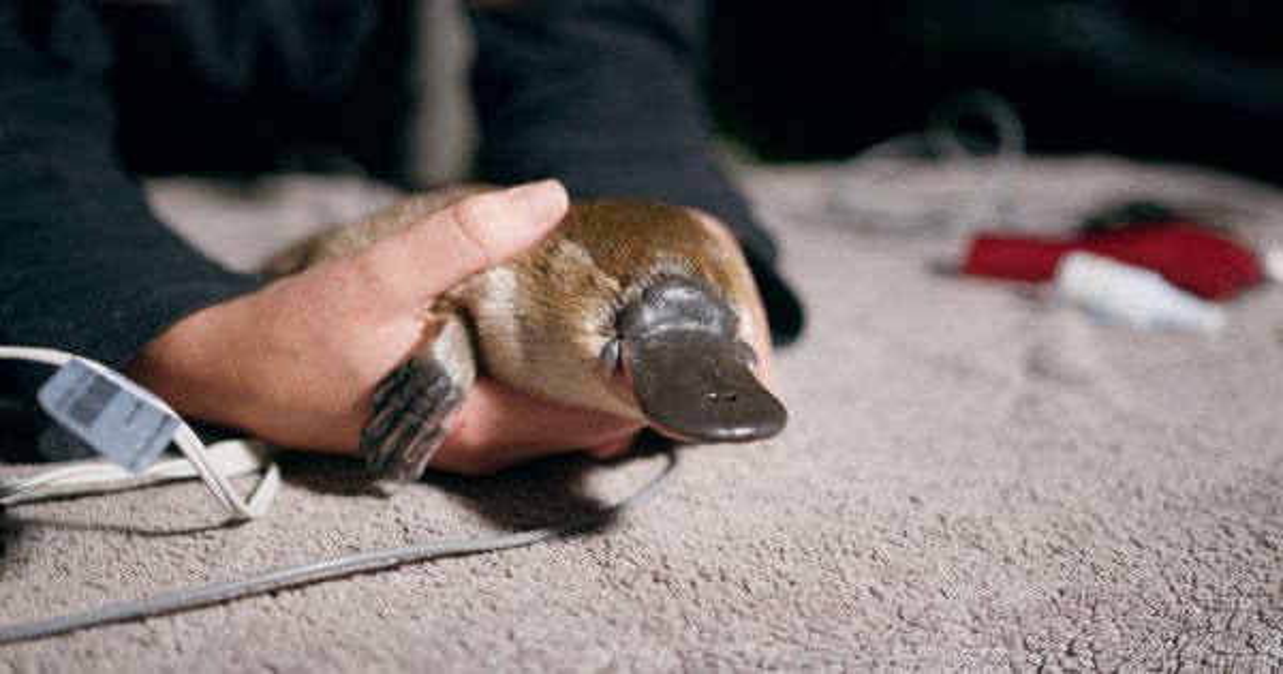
* **depth at the red object located at (x=1130, y=247):** 61.9 cm
